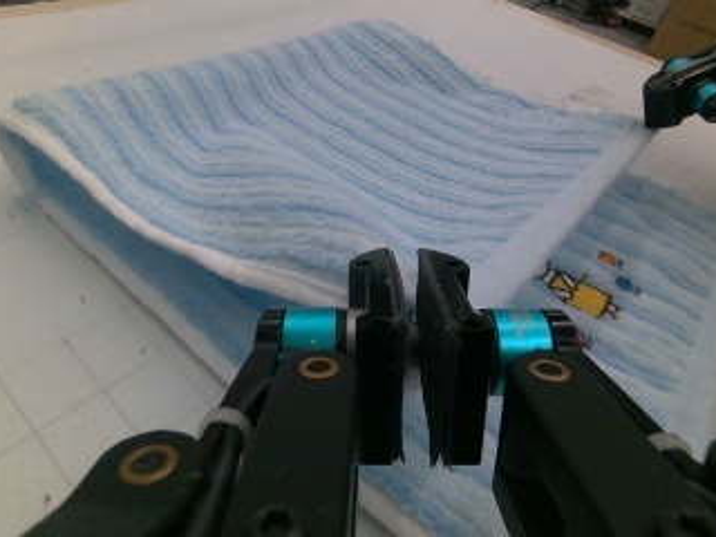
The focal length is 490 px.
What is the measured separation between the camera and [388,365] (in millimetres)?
81

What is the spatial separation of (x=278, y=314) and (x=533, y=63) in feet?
1.347

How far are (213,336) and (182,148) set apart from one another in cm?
8.9

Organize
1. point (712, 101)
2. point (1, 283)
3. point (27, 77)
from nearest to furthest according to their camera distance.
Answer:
point (1, 283) < point (712, 101) < point (27, 77)

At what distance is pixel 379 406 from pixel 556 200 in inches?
5.90

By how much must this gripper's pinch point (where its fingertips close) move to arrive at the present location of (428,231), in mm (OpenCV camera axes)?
(19, -22, 84)

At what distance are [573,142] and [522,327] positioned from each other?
0.201 metres

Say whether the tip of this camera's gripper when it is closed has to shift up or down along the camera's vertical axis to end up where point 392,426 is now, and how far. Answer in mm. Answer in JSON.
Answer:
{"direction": "down", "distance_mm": 19}

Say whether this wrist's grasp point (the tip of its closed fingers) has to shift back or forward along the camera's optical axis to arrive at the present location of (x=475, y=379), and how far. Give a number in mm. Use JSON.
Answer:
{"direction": "back", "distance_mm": 34}

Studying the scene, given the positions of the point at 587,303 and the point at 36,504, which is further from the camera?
the point at 587,303

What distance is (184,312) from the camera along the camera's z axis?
0.162 m

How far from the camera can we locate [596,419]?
2.39 inches

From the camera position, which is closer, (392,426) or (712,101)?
(392,426)

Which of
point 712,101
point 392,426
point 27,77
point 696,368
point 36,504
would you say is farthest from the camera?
point 27,77

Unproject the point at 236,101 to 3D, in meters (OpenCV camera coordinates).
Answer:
(-0.059, -0.080, 0.233)

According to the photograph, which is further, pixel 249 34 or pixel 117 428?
pixel 249 34

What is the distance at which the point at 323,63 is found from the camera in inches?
10.63

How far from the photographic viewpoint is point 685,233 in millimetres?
257

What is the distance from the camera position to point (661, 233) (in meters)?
0.252

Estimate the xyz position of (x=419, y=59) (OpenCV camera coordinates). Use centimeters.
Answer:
(3.8, -12.8, 29.7)

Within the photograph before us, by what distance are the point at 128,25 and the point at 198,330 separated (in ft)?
0.915

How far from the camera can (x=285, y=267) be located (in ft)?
0.464

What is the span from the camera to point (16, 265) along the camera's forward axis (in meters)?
0.173

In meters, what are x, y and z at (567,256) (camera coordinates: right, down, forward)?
(0.097, -0.006, 0.225)

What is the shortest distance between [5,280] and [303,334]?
14.0 cm

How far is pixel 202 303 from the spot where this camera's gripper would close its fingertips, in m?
0.077

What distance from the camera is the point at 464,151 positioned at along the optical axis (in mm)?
244
